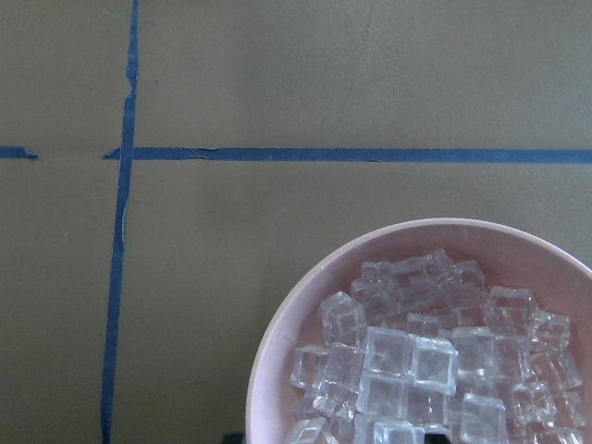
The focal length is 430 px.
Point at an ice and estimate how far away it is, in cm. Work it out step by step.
Position in the image: (342, 314)
Edges: (343, 291), (343, 342)
Span in pixels = 342 - 291 = 51 px
True span ≈ 3.1 cm
Distance from the camera = focal length · true span / span in pixels = 430 · 3.1 / 51 = 26.1 cm
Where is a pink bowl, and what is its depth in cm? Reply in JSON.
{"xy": [514, 258], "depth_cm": 23.4}
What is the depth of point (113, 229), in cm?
33.3
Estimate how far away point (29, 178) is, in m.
0.34
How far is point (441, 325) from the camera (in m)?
0.27
